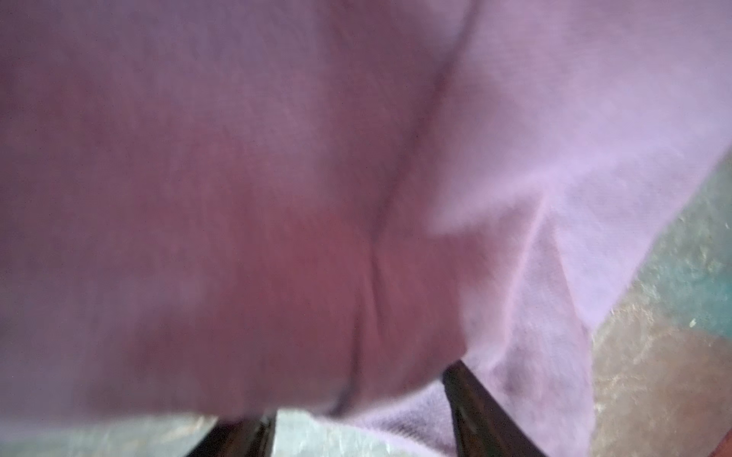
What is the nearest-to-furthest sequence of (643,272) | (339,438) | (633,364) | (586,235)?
1. (586,235)
2. (339,438)
3. (643,272)
4. (633,364)

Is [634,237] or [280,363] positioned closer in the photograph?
[280,363]

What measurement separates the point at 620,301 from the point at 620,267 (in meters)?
0.105

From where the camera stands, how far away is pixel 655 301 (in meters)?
0.209

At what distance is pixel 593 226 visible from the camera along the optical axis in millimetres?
110

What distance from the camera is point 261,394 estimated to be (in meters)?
0.078

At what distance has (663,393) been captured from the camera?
0.283 m

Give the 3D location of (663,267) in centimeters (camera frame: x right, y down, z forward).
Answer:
(23.1, 2.9, 19.7)

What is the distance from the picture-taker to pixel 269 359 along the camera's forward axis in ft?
0.278

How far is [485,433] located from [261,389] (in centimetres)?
6.4

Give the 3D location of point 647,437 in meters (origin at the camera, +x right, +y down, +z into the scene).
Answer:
(0.344, 0.239, 0.309)

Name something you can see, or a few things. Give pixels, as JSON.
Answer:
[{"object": "trousers", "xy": [277, 198]}]

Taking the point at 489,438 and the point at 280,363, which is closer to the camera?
the point at 489,438

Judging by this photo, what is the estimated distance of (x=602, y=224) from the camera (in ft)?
0.360

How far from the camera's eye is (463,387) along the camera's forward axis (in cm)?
8.0

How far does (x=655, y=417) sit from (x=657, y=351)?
12.9 cm

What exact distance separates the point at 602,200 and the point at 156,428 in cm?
19.5

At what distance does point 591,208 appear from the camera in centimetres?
10.7
